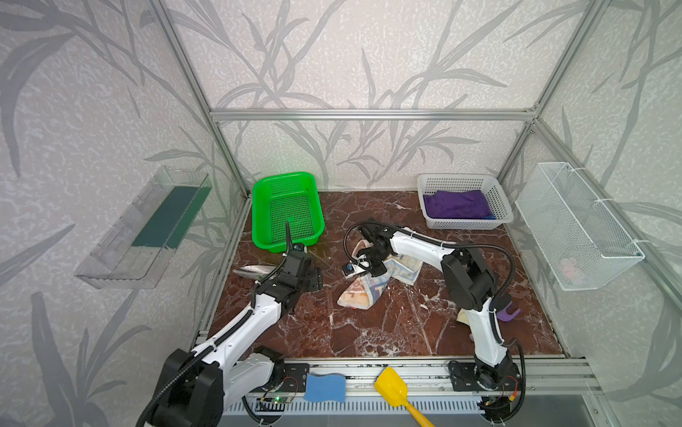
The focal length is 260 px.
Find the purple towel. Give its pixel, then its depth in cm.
(470, 203), 115.2 cm
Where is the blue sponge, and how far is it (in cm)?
(319, 386), 71.3 cm
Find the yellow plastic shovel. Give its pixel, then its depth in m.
(390, 386), 0.729 m
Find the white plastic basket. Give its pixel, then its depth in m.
(488, 183), 1.171 m
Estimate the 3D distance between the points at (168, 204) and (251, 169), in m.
0.463
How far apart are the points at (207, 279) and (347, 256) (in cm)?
57.2
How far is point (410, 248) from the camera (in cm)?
66.4
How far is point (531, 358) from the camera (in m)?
0.801
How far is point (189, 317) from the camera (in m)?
0.882
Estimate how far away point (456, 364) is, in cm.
77.2
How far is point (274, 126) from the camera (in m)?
1.023
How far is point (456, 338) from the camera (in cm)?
82.6
